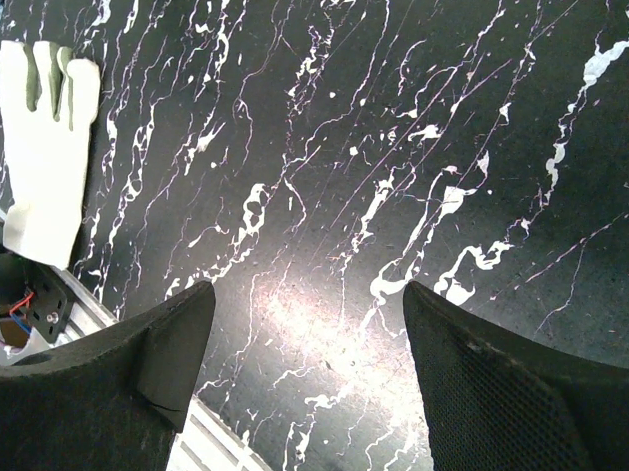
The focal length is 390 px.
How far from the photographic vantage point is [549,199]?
0.229 meters

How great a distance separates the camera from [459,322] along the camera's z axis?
10.0 cm

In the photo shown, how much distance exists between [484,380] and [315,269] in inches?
8.86

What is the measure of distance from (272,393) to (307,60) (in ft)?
0.884

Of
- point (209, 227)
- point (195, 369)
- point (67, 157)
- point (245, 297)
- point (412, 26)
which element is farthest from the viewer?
point (67, 157)

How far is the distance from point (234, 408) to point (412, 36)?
325 mm

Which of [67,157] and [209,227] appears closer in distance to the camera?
[209,227]

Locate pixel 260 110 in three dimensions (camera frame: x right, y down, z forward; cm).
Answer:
(-4.6, -10.6, 33.2)

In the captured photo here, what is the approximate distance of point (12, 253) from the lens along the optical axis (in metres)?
0.481

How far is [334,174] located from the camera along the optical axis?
29.7 cm

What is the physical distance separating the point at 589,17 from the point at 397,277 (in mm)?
190

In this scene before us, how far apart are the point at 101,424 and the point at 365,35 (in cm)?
29.5

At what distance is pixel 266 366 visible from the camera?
32.1 centimetres

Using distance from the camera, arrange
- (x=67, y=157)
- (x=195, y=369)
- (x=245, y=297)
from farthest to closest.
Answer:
(x=67, y=157), (x=245, y=297), (x=195, y=369)

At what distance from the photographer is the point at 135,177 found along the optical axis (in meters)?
0.406

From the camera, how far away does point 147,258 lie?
1.290 ft

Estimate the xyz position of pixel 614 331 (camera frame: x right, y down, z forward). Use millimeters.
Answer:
(165, 53, 212)

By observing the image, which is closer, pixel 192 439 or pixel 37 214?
pixel 192 439

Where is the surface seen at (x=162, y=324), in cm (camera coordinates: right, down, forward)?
(-3.8, 2.2, 9.8)

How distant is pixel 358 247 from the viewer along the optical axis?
286 millimetres

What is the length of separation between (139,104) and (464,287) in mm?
362

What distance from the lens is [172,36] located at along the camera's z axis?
0.386m

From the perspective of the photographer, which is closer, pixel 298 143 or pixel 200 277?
pixel 298 143
